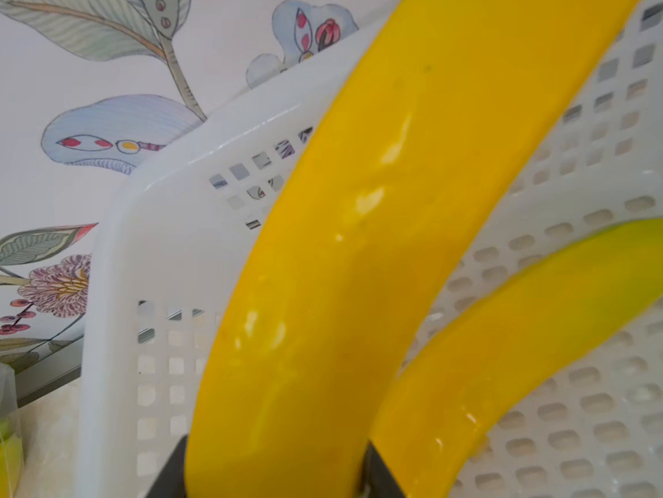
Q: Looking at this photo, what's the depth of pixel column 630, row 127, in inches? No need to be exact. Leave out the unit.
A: 7
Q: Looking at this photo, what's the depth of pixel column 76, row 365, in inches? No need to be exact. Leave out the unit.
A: 11
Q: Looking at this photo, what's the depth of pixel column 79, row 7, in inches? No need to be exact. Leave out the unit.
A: 5
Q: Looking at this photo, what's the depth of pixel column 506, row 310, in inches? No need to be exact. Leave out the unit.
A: 7
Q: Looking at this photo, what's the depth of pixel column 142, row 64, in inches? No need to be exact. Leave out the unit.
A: 6
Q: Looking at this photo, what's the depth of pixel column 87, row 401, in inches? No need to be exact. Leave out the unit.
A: 5
